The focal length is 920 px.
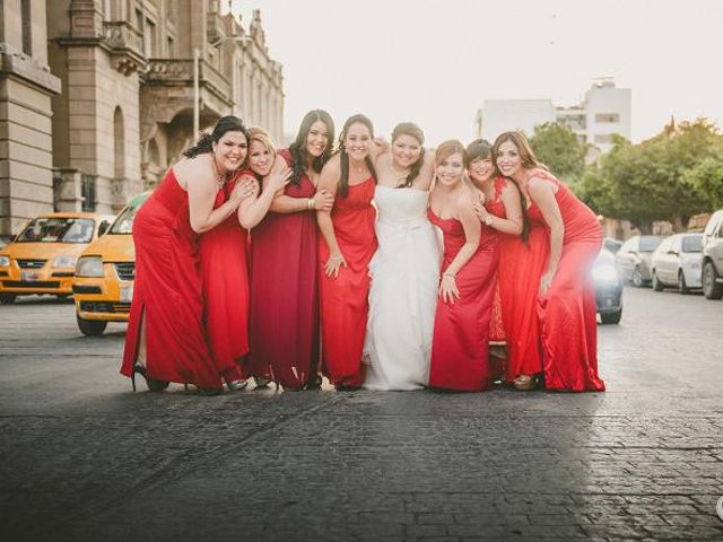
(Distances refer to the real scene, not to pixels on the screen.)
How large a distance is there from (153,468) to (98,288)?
24.0 ft

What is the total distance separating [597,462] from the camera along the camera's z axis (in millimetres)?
4660

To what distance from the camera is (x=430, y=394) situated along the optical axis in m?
6.87

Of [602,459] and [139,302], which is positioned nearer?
[602,459]

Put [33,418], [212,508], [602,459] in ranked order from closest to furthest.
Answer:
1. [212,508]
2. [602,459]
3. [33,418]

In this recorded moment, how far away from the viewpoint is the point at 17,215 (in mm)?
24875

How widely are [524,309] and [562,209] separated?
2.86 feet

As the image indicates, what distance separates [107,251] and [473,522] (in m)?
8.95

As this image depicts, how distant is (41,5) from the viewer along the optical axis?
26844 millimetres

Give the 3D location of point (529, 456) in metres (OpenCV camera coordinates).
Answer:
(0.87, 0.96, 4.76)

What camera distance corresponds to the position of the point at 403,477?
436 centimetres

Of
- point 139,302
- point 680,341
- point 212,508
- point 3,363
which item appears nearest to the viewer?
point 212,508

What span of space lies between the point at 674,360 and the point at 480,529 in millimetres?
6142

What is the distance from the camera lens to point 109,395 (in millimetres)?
6820

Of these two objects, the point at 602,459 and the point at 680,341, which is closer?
the point at 602,459

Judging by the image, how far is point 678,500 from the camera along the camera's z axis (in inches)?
156

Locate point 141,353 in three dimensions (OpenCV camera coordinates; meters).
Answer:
(-1.68, 0.64, 7.04)

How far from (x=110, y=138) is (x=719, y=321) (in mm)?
22923

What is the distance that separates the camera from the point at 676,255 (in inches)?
919

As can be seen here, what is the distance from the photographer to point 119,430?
546 cm

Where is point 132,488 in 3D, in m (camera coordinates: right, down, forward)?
(-1.04, 0.98, 4.16)

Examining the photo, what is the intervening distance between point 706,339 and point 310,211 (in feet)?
21.0

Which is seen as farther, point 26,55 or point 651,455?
point 26,55
